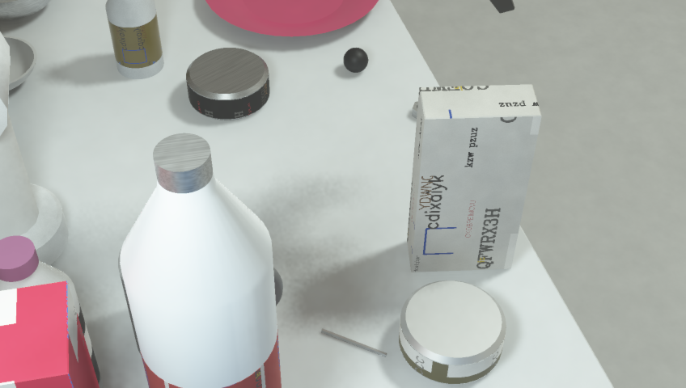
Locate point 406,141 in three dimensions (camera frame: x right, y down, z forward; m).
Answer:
(0.064, -0.053, 0.982)

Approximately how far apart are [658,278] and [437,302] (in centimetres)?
137.3

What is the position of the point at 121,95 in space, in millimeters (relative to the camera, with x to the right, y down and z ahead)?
(-233, -104, 1029)

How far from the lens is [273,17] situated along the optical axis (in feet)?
3.69

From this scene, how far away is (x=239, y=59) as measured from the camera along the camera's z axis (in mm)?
1017

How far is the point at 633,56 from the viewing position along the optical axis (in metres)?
2.57

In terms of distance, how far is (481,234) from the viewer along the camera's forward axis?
0.83 meters

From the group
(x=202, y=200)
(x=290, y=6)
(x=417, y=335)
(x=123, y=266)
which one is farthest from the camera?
(x=290, y=6)

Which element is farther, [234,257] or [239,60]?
[239,60]

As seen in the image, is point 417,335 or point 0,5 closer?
point 417,335

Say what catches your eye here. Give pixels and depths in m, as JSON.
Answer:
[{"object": "box", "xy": [470, 175], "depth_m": 0.778}, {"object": "bottle", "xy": [201, 279], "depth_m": 0.532}]

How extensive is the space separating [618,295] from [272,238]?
1.29 metres

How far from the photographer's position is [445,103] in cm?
74.5

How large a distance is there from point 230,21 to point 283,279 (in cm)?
36.6

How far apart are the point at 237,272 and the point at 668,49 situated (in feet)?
7.51

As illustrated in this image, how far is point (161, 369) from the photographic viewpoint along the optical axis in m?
0.59

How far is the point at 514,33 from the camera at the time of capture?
263.6 centimetres

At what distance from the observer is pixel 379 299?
83.9 cm
